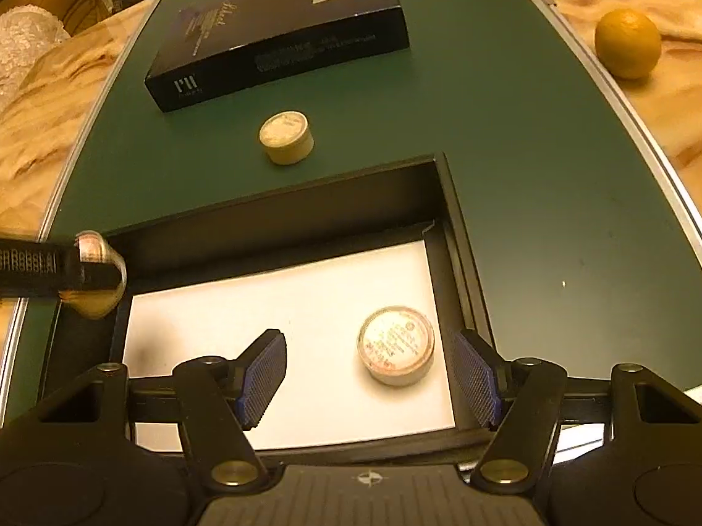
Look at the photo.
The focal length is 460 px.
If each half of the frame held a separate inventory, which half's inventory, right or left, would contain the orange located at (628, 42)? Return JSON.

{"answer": "right"}

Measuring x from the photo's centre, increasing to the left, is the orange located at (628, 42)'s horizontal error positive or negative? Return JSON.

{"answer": "negative"}

